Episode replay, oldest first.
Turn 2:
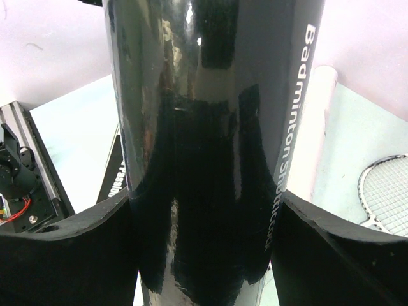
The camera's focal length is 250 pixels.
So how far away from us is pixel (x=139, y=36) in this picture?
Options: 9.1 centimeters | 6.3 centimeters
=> 6.3 centimeters
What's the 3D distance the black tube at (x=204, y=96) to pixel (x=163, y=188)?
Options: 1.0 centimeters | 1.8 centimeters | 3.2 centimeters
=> 3.2 centimeters
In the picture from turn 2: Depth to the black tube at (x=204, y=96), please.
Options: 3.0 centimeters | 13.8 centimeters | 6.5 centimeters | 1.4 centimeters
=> 6.5 centimeters
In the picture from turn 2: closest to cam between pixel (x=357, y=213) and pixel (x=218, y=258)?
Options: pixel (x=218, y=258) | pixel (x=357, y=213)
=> pixel (x=218, y=258)
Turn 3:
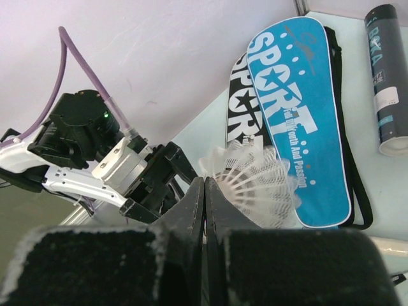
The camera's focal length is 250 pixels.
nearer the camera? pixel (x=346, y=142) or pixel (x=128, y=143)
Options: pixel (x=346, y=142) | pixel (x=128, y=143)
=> pixel (x=128, y=143)
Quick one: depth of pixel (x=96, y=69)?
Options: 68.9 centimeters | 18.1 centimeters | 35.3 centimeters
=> 68.9 centimeters
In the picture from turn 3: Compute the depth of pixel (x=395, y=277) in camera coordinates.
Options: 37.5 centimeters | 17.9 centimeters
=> 37.5 centimeters
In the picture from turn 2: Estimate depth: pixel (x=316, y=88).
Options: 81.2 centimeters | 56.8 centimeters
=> 56.8 centimeters
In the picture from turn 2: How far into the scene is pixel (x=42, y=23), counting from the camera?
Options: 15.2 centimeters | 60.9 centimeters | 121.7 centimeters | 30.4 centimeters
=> 60.9 centimeters
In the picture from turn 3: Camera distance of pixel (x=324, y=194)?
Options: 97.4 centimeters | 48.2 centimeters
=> 48.2 centimeters
